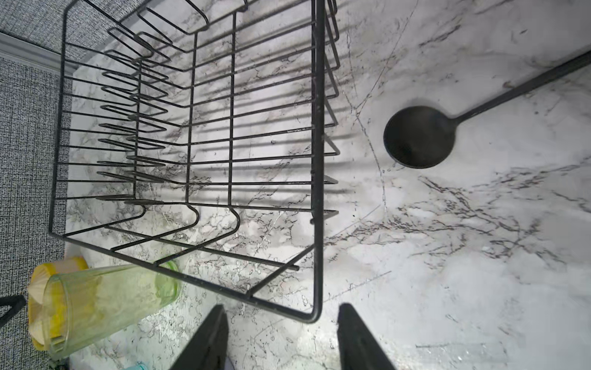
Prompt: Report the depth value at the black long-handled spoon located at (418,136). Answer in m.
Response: 0.211 m

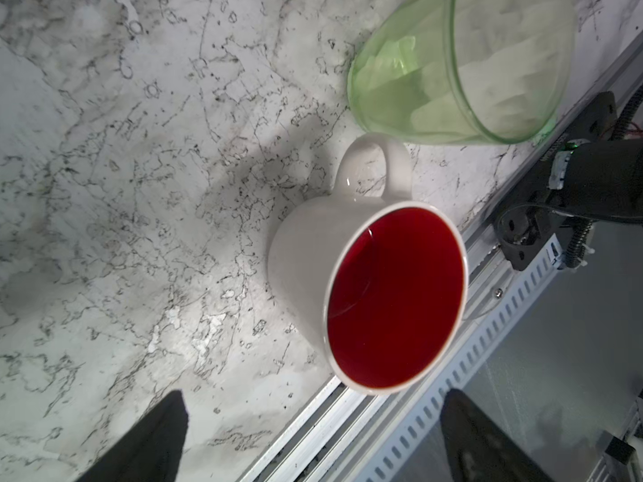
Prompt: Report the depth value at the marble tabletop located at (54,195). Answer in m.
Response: 0.133 m

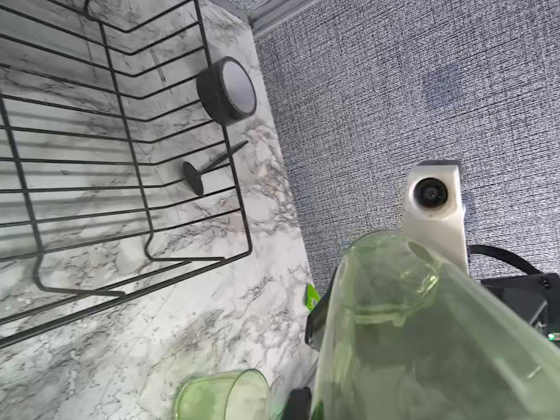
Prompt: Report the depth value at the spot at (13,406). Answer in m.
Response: 0.259 m

